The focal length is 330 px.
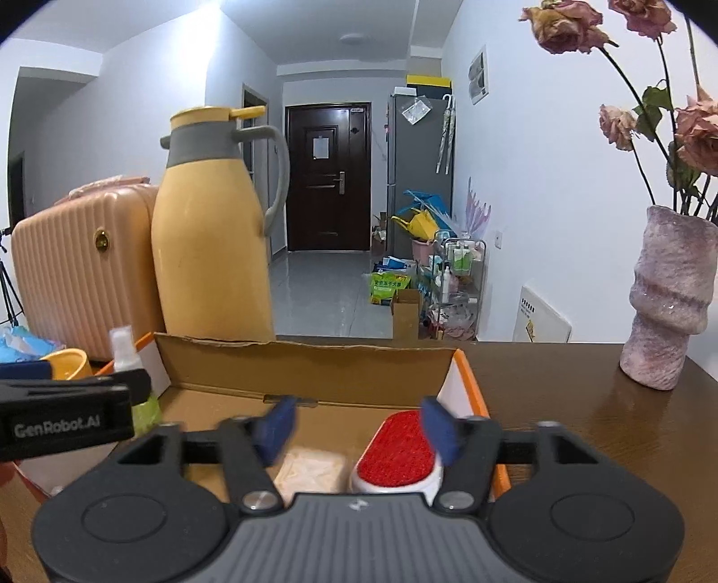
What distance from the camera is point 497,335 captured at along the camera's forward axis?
1614 mm

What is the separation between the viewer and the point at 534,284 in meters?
1.205

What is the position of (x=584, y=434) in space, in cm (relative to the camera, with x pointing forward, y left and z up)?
(27.2, -23.0, -11.3)

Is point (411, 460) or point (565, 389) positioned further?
point (565, 389)

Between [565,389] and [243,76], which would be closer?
[565,389]

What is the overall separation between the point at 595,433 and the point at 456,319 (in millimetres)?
1739

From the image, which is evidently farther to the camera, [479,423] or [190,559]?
[479,423]

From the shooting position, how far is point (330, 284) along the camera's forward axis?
10.785ft

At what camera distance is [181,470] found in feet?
0.210

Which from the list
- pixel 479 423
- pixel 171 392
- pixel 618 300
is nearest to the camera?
pixel 479 423

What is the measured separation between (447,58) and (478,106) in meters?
1.216

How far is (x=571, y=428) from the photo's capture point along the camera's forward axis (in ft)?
0.929

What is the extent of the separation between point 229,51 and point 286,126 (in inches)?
70.90

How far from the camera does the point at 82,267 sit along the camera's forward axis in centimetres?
30.6

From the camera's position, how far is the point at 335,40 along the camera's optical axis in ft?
8.797

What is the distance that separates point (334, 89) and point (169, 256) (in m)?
4.496

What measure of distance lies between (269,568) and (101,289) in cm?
42.0

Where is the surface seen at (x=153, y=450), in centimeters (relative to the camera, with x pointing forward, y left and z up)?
(7.3, 5.6, -3.4)

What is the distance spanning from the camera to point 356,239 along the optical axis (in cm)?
439.6

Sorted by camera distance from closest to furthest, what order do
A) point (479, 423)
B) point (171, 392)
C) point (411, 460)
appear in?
point (479, 423)
point (411, 460)
point (171, 392)

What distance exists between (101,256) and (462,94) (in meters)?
2.623

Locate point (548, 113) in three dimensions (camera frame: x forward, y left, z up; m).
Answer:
(0.913, -0.702, 0.784)

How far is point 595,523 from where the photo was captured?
0.041 metres
